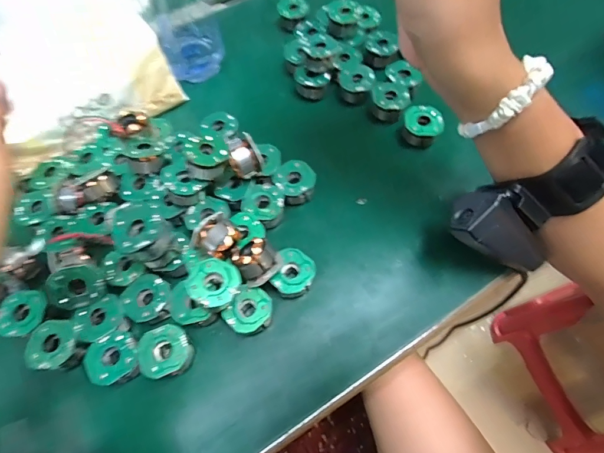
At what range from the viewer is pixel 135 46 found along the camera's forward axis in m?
0.303

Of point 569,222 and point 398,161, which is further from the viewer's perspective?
point 398,161

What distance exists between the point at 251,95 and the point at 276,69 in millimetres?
39

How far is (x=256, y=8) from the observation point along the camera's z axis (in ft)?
1.374

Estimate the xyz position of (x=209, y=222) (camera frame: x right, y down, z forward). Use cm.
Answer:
(-6.1, -0.3, 24.5)

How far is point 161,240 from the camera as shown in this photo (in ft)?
0.793

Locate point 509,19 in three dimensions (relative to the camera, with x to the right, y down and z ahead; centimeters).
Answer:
(27.7, -27.6, 49.3)

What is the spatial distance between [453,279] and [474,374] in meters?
0.840

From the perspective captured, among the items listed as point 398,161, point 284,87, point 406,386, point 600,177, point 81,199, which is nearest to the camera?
point 600,177

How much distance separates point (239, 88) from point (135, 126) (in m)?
0.117

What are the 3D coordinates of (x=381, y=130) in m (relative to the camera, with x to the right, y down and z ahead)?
(0.073, -0.088, 0.337)

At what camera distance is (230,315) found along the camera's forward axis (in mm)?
247

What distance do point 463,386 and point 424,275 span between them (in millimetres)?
854

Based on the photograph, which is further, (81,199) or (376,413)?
(376,413)

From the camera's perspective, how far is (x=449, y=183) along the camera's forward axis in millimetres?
307

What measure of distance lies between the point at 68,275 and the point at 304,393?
0.572 ft

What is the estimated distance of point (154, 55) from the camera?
314mm

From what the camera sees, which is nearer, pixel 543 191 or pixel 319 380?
pixel 543 191

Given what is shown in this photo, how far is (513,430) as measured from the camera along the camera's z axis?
0.906m

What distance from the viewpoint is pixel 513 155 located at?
0.215 metres

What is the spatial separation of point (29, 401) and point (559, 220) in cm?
37.0

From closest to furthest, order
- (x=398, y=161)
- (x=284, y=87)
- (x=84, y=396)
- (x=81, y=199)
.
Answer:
(x=84, y=396)
(x=81, y=199)
(x=398, y=161)
(x=284, y=87)

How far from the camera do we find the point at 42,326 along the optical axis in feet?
0.819
